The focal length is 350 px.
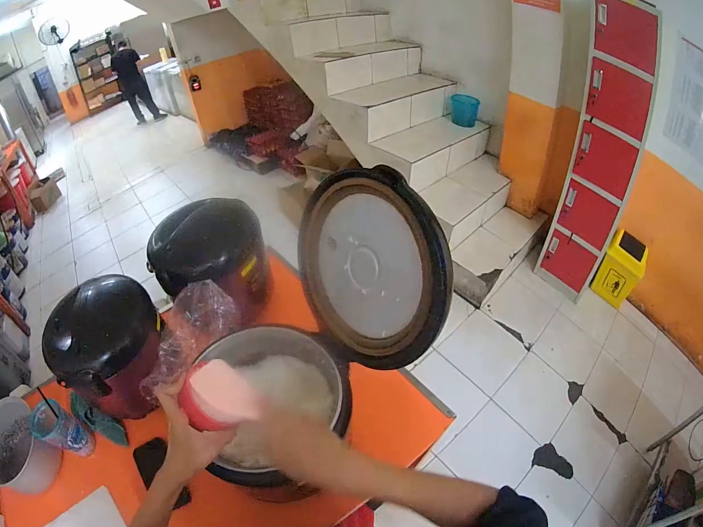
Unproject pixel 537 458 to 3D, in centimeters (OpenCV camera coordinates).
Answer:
(92.1, 86.5, 127.2)

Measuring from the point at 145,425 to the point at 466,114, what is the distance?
2444 mm

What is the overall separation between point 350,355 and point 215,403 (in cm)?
21.1

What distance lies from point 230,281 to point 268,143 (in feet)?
8.834

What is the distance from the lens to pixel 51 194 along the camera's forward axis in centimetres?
306.6

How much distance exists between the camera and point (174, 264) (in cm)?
63.5

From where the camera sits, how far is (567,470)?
1.177m

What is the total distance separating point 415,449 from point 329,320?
0.356 m

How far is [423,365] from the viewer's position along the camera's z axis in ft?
5.470

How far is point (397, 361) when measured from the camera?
43.7 centimetres

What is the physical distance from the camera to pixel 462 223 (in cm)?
189.0

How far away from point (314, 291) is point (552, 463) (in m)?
1.502

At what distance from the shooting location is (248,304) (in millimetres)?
702

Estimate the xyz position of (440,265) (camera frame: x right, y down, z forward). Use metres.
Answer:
(0.094, 0.001, 0.360)

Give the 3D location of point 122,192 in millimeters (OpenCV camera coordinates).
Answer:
(-2389, -799, 3075)

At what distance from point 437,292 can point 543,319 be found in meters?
1.849

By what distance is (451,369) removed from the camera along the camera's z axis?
165.7 centimetres

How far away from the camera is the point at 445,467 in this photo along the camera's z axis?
124.5 cm
